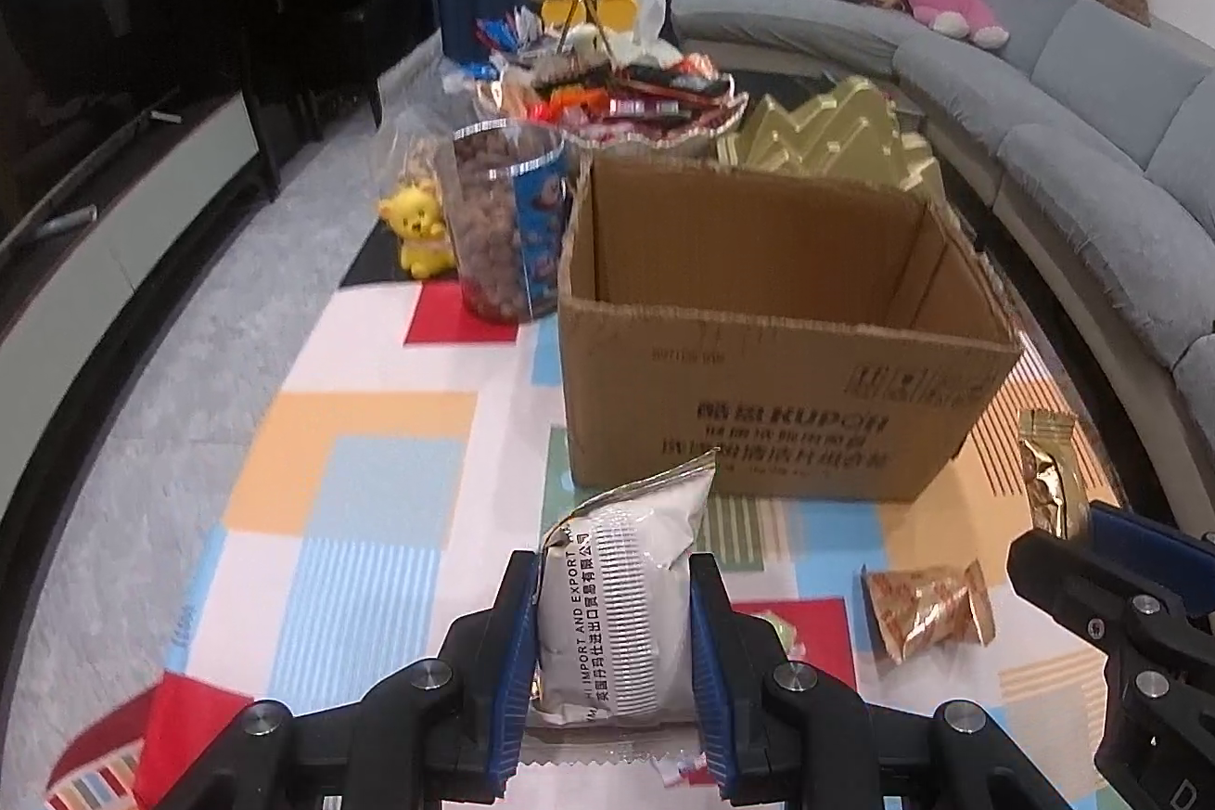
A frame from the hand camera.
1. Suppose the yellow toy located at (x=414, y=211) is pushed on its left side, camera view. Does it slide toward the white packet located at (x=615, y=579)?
Yes
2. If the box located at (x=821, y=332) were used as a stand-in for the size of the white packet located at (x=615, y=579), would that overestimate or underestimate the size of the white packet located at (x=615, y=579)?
Overestimate
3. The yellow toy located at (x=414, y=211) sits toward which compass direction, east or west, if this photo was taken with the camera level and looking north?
West
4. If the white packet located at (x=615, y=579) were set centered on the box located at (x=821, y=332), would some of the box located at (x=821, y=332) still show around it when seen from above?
Yes
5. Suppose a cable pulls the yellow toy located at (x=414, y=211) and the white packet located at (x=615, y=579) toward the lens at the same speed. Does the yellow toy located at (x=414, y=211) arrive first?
No
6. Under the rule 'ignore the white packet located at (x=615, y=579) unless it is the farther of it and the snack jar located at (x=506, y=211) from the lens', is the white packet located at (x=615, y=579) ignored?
Yes
